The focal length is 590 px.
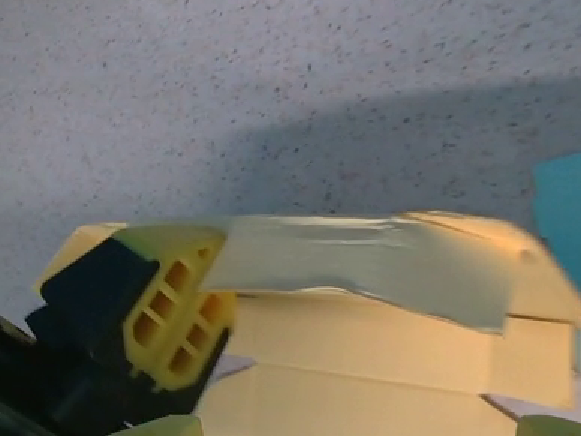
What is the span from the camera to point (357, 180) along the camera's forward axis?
0.331m

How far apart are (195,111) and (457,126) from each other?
19.7 centimetres

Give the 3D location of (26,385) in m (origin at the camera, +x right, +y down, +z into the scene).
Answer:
(-0.086, 0.055, 0.200)

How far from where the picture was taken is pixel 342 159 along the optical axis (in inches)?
13.36

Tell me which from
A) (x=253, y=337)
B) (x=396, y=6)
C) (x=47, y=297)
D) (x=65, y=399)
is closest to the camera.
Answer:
(x=65, y=399)

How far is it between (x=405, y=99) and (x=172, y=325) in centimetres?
18.1

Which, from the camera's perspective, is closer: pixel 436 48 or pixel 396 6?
pixel 436 48

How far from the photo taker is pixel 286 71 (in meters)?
0.376

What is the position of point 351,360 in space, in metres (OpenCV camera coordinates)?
(0.033, 0.076, 0.311)

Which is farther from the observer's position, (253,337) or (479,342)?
(253,337)

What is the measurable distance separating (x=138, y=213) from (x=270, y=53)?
0.152 metres

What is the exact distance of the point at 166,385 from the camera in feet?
0.698

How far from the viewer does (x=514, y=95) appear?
0.926 ft

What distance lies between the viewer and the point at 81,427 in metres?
0.193

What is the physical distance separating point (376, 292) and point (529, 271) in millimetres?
56

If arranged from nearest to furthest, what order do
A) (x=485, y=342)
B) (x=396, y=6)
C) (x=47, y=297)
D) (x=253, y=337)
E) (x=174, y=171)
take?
(x=47, y=297), (x=485, y=342), (x=396, y=6), (x=253, y=337), (x=174, y=171)

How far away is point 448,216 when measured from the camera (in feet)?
0.618

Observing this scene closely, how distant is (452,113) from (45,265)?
36.0 centimetres

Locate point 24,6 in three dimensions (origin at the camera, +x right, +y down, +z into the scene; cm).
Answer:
(-25.3, -20.3, 59.0)

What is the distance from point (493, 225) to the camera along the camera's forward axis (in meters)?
0.178

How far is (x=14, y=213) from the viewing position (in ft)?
1.778

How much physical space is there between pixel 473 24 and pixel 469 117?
0.051 metres

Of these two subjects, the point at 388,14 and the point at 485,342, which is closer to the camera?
the point at 485,342
